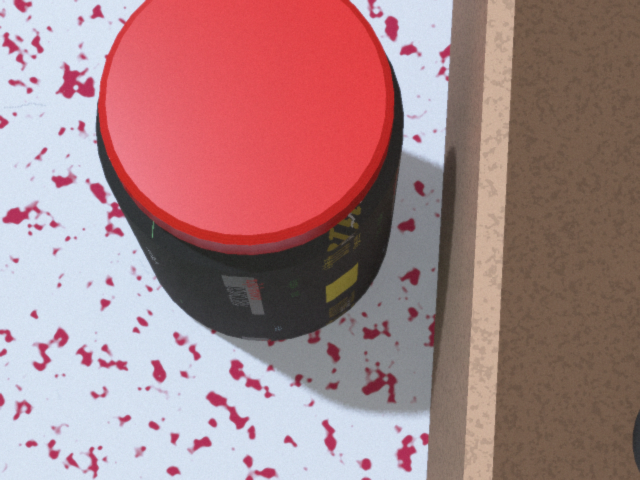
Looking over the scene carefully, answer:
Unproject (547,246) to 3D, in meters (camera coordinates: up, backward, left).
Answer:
(-0.002, -0.543, -0.070)

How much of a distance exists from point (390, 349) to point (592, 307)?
63 millimetres

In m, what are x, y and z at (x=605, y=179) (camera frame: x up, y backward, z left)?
(0.019, -0.548, -0.088)

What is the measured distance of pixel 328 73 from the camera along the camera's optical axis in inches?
16.54

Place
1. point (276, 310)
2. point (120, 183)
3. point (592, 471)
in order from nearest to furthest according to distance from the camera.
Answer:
point (120, 183)
point (276, 310)
point (592, 471)

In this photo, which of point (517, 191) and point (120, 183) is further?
point (517, 191)

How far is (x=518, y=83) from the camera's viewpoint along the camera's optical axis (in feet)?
1.819

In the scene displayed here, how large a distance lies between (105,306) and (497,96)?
7.89 inches

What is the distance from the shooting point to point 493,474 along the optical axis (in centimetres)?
52.9

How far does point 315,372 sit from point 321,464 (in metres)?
0.028

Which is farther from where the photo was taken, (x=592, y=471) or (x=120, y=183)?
(x=592, y=471)

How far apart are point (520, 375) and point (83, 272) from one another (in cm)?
13.7

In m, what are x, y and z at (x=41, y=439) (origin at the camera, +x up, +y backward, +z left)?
(-0.060, -0.535, 0.084)

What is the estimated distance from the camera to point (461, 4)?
50.4 cm

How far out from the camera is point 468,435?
36.5 cm

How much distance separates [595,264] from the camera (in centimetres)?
54.2

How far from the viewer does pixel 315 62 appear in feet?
1.381

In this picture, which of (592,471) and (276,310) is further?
(592,471)

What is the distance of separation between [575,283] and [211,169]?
6.49 inches

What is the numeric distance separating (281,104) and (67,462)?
16.6 cm

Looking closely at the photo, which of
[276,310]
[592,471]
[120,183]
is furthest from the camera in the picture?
[592,471]

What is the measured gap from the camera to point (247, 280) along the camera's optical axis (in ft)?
1.445

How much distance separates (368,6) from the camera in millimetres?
563
